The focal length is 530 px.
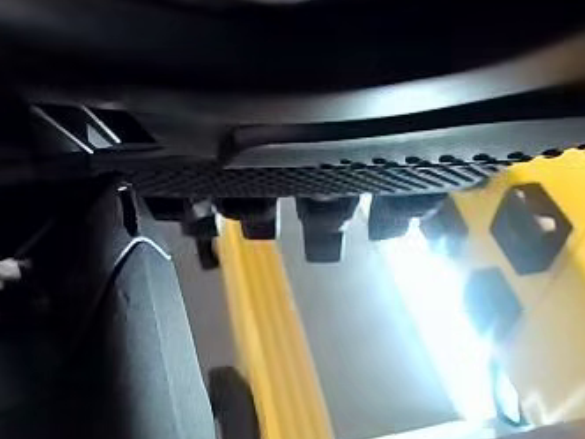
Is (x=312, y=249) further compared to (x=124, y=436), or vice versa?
(x=312, y=249)

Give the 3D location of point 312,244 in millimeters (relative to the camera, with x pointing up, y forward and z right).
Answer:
(-7, 149, 5)

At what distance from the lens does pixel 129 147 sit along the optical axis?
0.070 meters

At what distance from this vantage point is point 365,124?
0.211 ft

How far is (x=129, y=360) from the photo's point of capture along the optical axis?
59 mm

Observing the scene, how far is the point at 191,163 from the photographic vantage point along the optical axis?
76 mm

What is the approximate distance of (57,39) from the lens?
0.169ft

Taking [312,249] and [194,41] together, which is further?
[312,249]

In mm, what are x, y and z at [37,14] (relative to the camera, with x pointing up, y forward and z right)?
(19, 50, -23)

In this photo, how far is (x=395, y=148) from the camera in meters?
0.071

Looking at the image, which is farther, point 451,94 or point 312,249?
point 312,249

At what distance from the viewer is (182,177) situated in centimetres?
8.3

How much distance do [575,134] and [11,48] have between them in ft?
0.208

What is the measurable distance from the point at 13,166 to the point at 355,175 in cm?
4.9

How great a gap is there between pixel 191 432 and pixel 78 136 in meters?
0.044

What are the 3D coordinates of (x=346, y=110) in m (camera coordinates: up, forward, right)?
(0.011, 0.060, 0.006)

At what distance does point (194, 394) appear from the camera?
82 mm

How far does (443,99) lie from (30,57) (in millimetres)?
42

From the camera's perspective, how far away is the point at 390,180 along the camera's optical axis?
8.8 cm

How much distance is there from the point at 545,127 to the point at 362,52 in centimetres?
2.5
